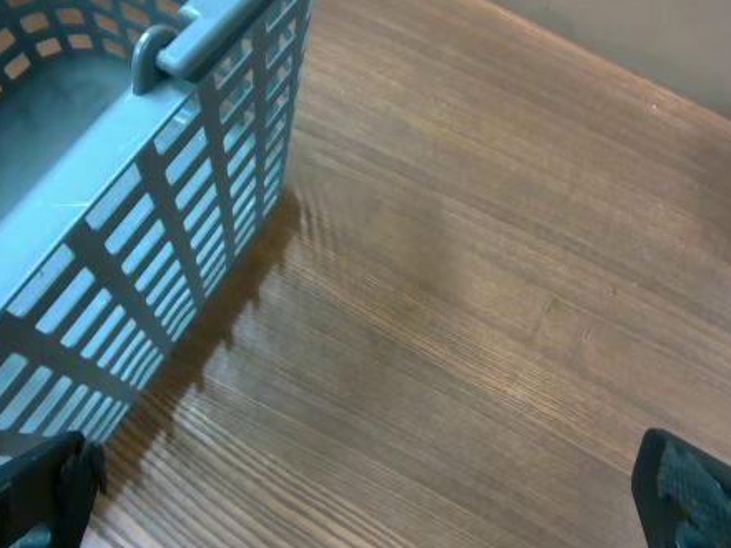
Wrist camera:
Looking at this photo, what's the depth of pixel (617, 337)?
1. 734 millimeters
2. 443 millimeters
2
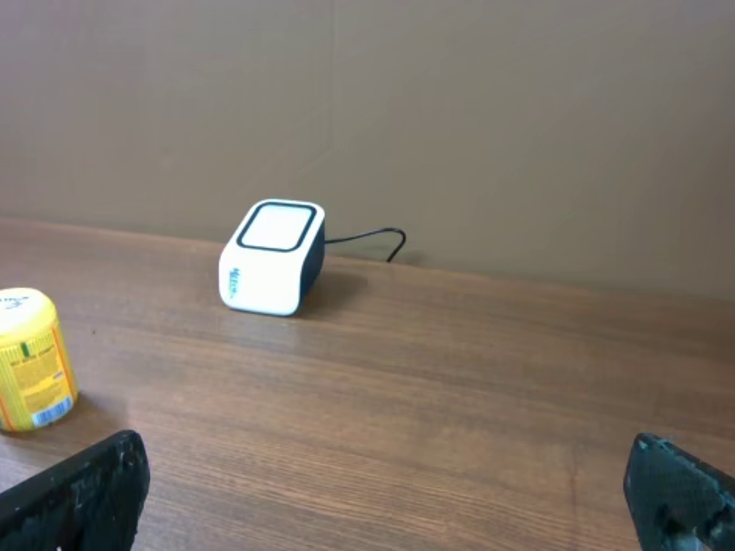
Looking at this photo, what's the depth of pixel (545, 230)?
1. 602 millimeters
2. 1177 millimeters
1
